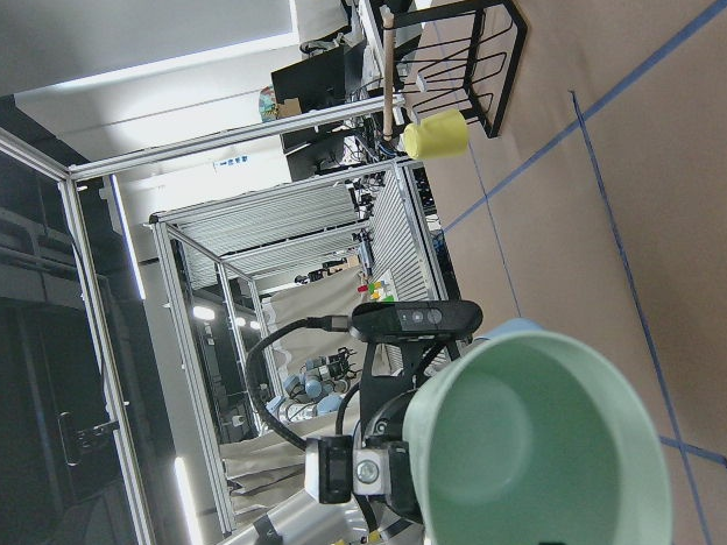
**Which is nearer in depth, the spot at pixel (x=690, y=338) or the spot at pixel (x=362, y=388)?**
spot at pixel (x=362, y=388)

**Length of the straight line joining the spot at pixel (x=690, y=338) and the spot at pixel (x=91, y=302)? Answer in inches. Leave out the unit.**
54.6

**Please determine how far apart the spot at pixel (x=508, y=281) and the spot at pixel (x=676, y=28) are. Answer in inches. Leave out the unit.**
24.3

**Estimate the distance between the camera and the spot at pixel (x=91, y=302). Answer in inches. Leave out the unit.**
56.7

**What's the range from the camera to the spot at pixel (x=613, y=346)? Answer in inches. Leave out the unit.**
27.9

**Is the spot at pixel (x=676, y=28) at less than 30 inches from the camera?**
Yes

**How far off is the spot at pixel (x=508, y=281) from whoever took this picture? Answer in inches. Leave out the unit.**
40.7

